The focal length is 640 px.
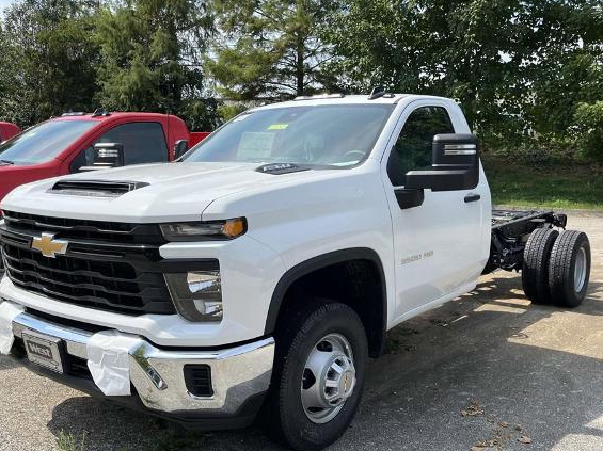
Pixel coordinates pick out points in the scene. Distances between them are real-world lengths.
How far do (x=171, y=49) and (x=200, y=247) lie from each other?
28728 mm

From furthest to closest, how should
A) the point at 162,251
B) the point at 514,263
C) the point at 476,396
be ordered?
the point at 514,263 > the point at 476,396 > the point at 162,251

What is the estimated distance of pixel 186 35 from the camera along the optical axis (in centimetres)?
3104

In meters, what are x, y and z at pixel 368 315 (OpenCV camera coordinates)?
(0.42, 0.56, 3.98)

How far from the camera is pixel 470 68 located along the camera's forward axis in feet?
58.3

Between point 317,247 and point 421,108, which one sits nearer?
point 317,247

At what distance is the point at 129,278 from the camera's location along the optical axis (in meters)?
3.06

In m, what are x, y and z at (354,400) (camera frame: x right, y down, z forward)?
(0.31, 1.01, 3.71)

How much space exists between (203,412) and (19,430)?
1530 millimetres

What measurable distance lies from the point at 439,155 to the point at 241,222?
4.40 ft

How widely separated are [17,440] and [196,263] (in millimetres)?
1782

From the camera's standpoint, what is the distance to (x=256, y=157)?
445 cm

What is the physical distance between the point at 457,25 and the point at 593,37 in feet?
12.5

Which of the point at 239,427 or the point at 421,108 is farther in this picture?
the point at 421,108

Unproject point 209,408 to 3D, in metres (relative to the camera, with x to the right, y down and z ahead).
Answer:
(-0.43, 0.86, 2.99)

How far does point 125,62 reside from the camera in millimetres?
30629

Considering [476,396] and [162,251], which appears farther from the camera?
[476,396]

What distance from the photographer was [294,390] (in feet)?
10.8

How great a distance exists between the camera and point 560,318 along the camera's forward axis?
630 centimetres

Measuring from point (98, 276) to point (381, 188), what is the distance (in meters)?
1.73

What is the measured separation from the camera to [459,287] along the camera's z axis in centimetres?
497

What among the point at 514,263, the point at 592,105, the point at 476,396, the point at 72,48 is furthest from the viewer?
the point at 72,48

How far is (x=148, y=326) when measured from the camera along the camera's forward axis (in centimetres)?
295
